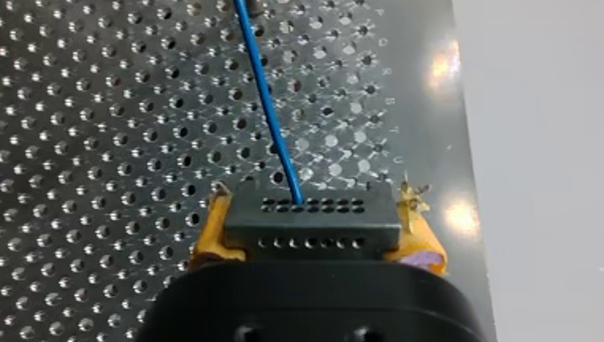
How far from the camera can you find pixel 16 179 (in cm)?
33.8

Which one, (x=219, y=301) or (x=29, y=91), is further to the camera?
(x=29, y=91)

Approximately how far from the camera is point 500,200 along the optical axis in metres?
0.342

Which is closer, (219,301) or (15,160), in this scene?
(219,301)

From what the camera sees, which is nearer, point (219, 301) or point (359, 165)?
point (219, 301)

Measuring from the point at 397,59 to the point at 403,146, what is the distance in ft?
0.200

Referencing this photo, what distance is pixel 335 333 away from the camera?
7.3cm

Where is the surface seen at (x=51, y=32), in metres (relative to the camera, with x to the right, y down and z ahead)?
(-0.176, -0.097, 0.347)

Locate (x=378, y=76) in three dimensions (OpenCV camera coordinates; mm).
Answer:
(53, -66, 334)

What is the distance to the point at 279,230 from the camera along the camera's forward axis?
11.4 centimetres

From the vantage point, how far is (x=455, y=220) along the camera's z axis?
333 millimetres

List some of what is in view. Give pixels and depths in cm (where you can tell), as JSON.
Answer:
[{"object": "single blue cable", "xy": [265, 100]}, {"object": "table", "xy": [95, 108], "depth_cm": 34.4}]

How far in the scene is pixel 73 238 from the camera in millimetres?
332

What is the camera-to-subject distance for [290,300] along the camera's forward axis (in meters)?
0.080

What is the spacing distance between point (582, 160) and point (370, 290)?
12.75 inches

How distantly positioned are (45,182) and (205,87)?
0.128 m

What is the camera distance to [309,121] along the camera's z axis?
0.332 meters

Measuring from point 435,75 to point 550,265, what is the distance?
0.160m
